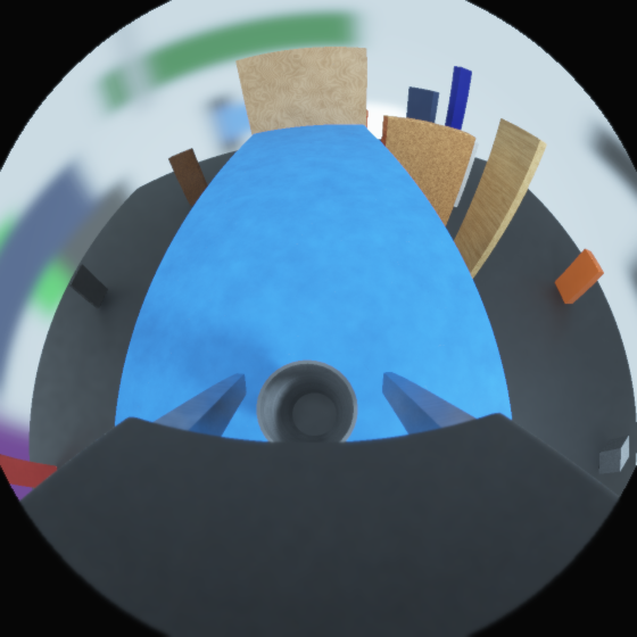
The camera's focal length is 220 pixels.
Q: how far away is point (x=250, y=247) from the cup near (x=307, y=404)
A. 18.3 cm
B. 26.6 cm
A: B
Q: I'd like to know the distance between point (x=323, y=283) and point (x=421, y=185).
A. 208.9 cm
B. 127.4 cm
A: B
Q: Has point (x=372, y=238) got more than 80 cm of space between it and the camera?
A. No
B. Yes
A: A
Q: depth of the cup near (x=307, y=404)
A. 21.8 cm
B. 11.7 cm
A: A
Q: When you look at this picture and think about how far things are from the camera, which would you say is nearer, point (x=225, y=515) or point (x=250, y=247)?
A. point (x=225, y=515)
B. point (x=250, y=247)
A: A
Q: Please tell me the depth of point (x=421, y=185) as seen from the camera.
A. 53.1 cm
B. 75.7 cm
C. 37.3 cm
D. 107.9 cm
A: D
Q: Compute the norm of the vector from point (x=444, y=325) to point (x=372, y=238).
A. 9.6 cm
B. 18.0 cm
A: B
